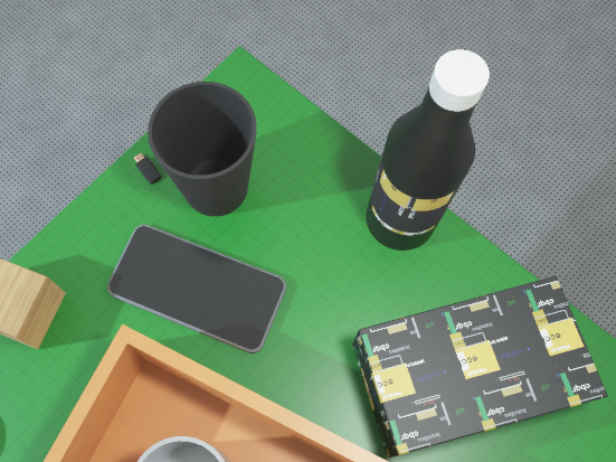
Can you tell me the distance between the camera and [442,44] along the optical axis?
5.062ft

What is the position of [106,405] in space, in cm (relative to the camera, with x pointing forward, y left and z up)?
(52.6, 15.0, -13.1)

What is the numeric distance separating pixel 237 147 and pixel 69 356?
0.731 feet

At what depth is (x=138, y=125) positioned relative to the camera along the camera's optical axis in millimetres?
1462

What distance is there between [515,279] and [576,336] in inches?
3.44

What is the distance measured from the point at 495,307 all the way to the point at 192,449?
9.96 inches

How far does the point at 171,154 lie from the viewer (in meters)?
0.577

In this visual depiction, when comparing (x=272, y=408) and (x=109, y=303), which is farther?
(x=109, y=303)

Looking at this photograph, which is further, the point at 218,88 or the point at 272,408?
the point at 218,88

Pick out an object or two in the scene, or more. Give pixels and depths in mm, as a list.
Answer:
- plug [148,168]: 628 mm
- block [12,301]: 538 mm
- cup [206,144]: 613 mm
- phone [198,288]: 590 mm

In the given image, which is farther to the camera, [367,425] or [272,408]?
[367,425]

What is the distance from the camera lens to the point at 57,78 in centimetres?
149.5

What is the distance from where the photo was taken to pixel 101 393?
49.9 cm

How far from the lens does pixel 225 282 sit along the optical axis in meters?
0.593

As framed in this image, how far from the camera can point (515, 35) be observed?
1554 mm

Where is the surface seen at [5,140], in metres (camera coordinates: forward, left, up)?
(1.443, 0.632, 0.189)

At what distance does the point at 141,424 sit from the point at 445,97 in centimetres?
34.3

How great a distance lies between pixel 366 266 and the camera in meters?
0.609
